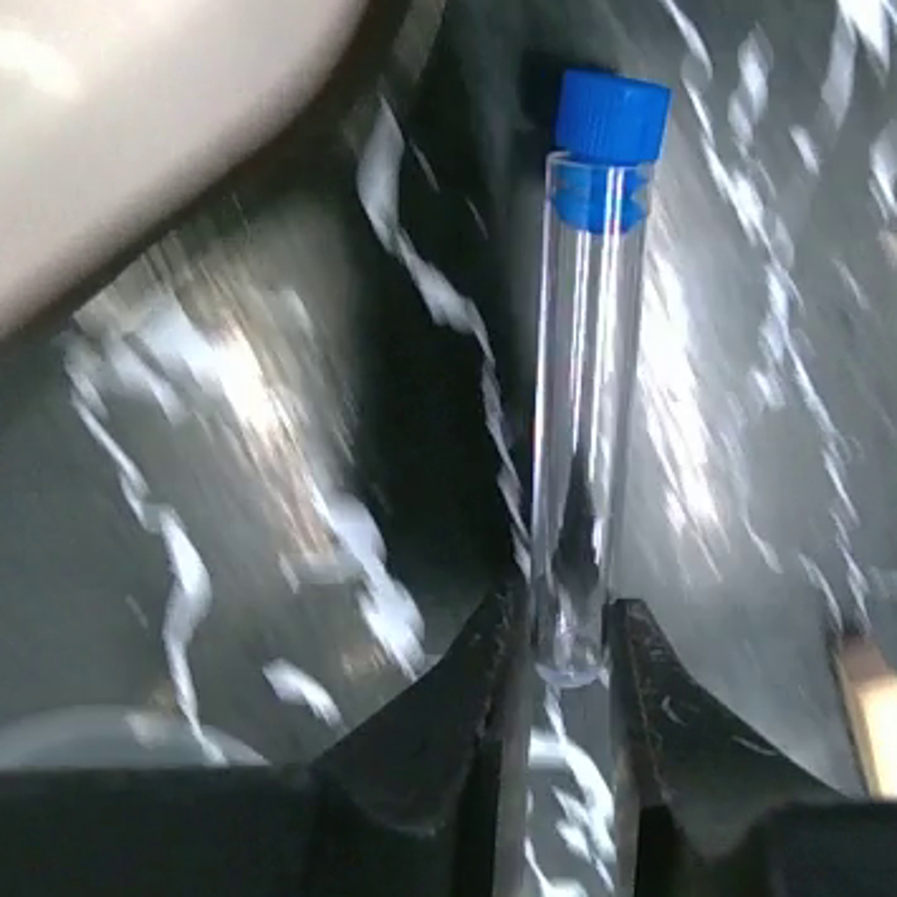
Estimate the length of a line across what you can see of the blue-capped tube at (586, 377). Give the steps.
Physical size ≈ 1.2 cm
Endpoints: (539, 372), (632, 383)
Size in the image = √((632 − 539)² + (383 − 372)²) = 94 px
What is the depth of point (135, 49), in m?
0.107
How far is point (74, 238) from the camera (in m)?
0.116
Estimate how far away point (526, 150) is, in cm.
12.9
